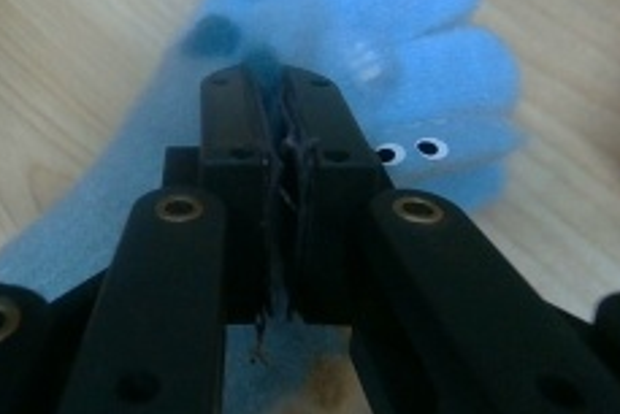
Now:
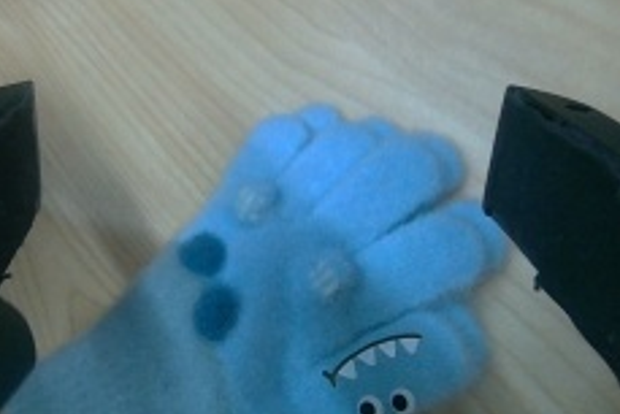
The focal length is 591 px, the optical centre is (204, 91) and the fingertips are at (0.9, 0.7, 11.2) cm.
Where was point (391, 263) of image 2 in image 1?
[430, 67]
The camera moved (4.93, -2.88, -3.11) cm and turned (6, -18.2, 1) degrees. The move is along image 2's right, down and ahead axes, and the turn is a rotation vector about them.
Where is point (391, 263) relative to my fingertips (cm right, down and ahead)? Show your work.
Same point in image 1: (430, 67)
Lens distortion: small
Corrected for the turn = (430, 67) rotated by (-6, 18.2, -1) degrees = (685, 124)
Parallax in x = 685 − 391 = 294 px
Pixels from centre = 685 − 204 = 481 px
Depth = (focal length × move right − pixels from centre × move ahead) ÷ parallax = (591 × 4.93 − 481 × (-3.11)) ÷ 294 = (2913.63 − (-1495.91)) ÷ 294 = 4409.54 ÷ 294 = 15.0 cm
Right of the camera = (x − centre x) × depth ÷ focal length = (391 − 204) × 15.0 ÷ 591 = 4.7 cm
Down from the camera = (y − centre y) × depth ÷ focal length = (263 − 91) × 15.0 ÷ 591 = 4.4 cm
From the fingertips = (right, down, depth) − fingertips = (4.7, 4.4, 15.0) − (0.9, 0.7, 11.2) = (3.8, 3.7, 3.8) cm
Between the fingers? no
